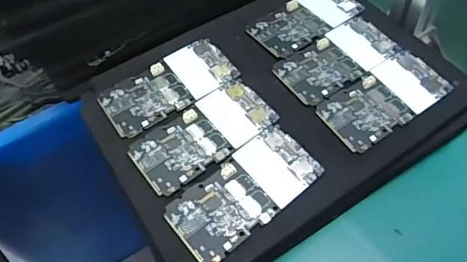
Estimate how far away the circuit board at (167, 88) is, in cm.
45.3
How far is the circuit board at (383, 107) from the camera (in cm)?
44.7
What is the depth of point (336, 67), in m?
0.475
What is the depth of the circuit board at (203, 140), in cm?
42.1
